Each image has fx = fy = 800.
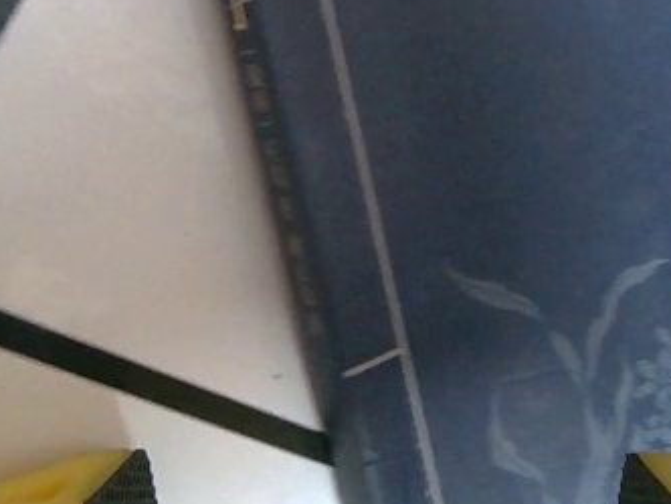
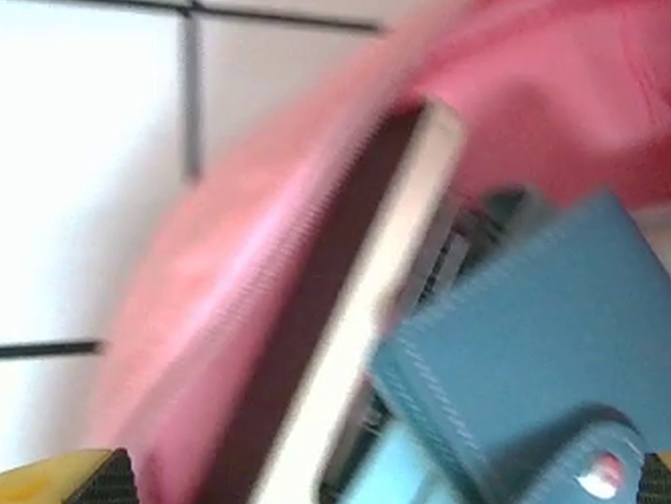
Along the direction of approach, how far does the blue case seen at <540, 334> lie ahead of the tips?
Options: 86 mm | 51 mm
86 mm
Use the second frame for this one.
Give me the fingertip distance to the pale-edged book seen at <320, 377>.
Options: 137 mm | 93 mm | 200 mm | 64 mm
93 mm
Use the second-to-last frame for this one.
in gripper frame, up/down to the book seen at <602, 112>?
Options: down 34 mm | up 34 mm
up 34 mm
